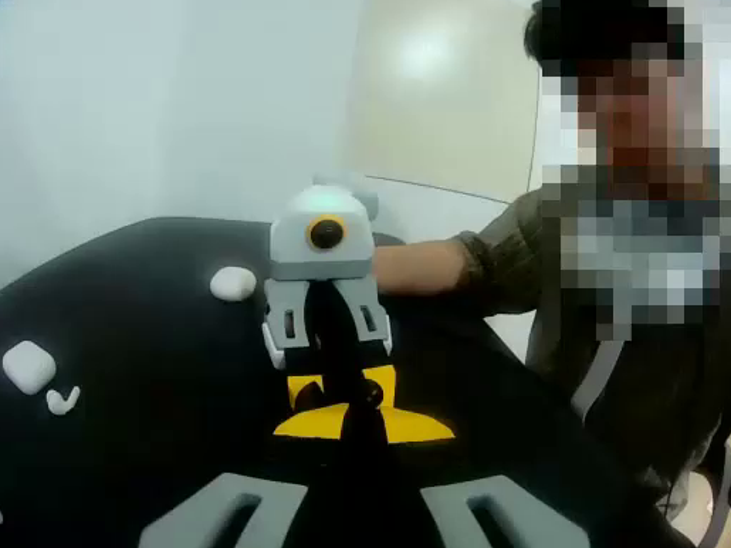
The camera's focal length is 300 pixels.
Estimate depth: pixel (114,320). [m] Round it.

Around 0.21 m.

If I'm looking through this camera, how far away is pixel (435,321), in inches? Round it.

That's 13 in.

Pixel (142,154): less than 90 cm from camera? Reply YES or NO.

YES

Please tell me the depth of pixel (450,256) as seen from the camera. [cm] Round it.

About 39 cm.

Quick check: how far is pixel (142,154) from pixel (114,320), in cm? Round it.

About 61 cm.

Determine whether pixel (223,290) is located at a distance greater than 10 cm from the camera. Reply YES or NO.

YES

